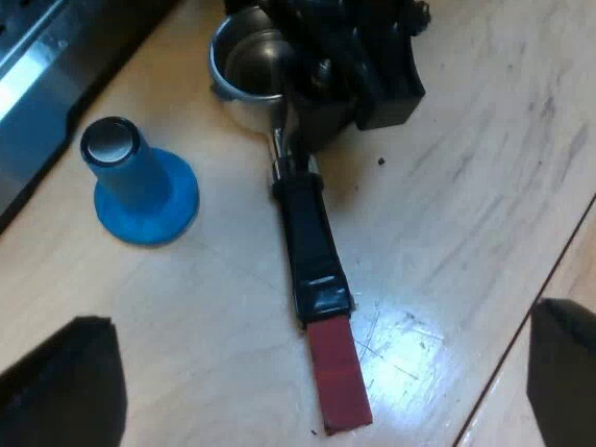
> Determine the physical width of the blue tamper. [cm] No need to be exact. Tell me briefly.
Maybe 5 centimetres.
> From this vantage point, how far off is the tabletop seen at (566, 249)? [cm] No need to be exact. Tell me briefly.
31 centimetres, roughly.
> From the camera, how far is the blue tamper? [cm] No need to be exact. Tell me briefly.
Roughly 27 centimetres.
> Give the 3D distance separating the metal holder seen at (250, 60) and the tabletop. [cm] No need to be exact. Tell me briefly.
19 centimetres
